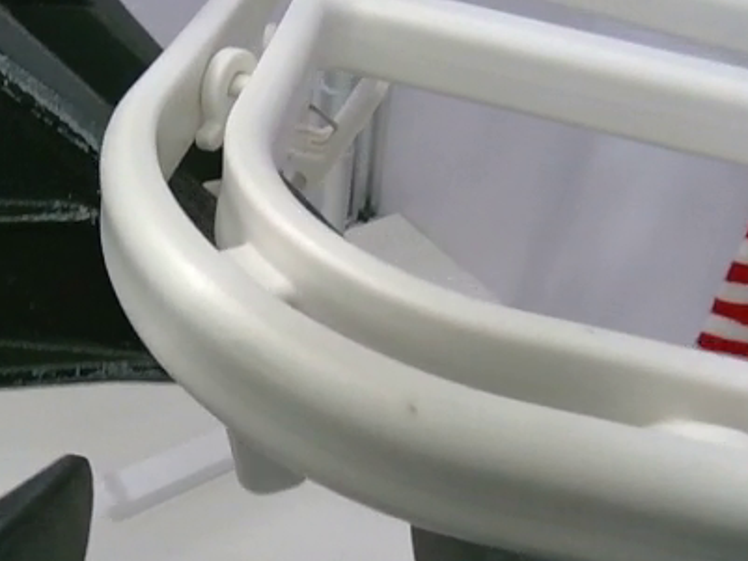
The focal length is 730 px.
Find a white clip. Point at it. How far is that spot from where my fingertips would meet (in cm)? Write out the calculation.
Where the fingertips would meet: at (250, 474), depth ≈ 14.9 cm
White clip: at (228, 71), depth ≈ 9.2 cm
Forward = object depth - fingertip depth = 9.2 - 14.9 = -5.7 cm
Right of the fingertips ≈ -0.1 cm
Down from the fingertips ≈ -5.9 cm
Distance = √(forward² + right² + down²) = √((-5.7)² + (-0.1)² + (-5.9)²) = 8.2 cm
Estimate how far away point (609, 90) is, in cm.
11.9
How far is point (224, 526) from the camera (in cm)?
54.9
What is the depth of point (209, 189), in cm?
9.9
